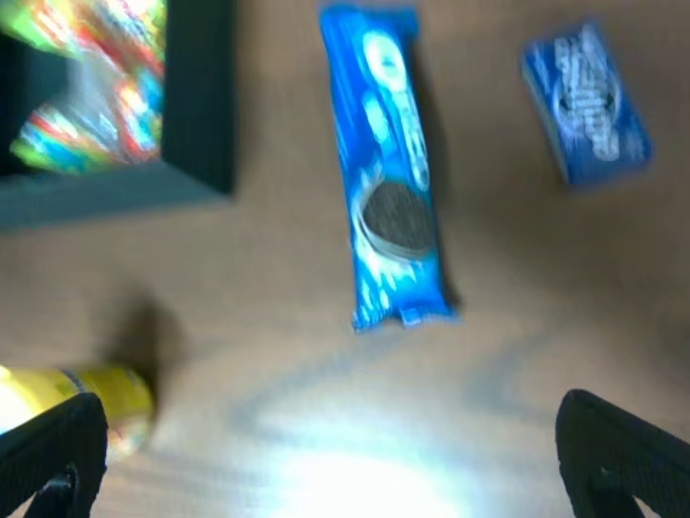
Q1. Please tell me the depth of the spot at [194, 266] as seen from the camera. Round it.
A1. 12 in.

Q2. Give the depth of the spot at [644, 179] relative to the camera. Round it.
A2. 10 in.

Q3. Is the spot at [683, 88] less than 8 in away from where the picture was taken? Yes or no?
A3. No.

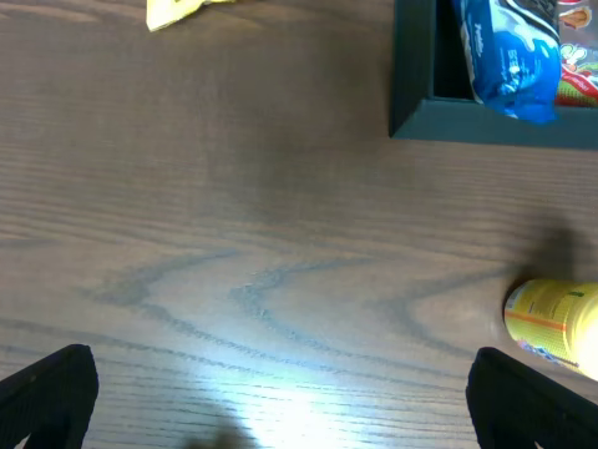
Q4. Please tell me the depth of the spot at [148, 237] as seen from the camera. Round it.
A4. 12 in.

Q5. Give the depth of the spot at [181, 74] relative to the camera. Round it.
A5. 12 in.

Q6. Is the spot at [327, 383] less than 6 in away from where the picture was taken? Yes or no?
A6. No.

